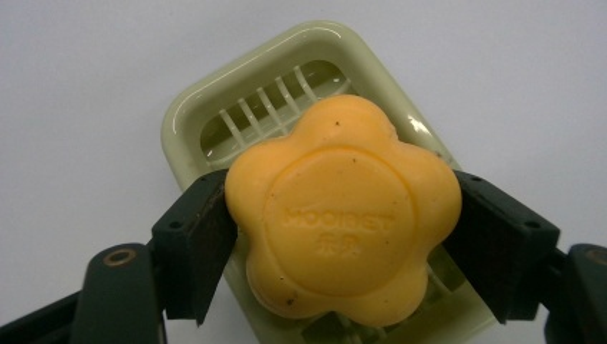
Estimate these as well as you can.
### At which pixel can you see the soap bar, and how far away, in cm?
(342, 215), 7 centimetres

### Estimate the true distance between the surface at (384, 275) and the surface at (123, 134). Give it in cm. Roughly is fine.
14

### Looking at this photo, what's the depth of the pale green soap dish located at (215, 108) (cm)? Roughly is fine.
12

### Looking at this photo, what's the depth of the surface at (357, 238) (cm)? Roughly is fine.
7

